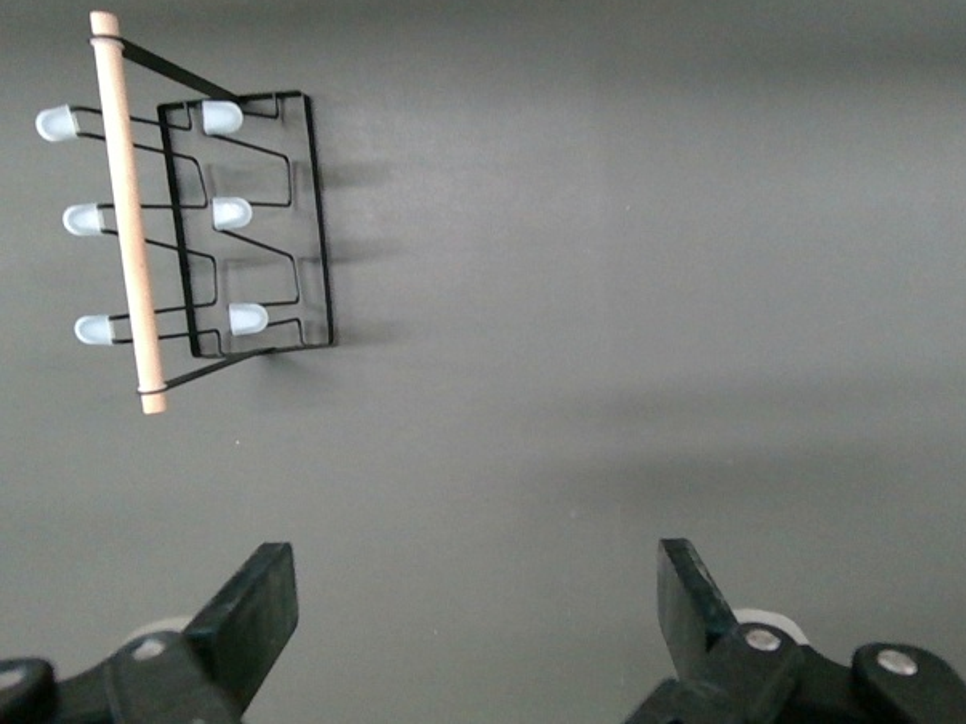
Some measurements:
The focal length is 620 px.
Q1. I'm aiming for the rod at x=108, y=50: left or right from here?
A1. left

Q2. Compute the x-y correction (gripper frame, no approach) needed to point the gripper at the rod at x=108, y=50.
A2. 0.241 metres left; 0.224 metres up

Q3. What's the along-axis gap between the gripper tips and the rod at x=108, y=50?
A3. approximately 0.232 metres

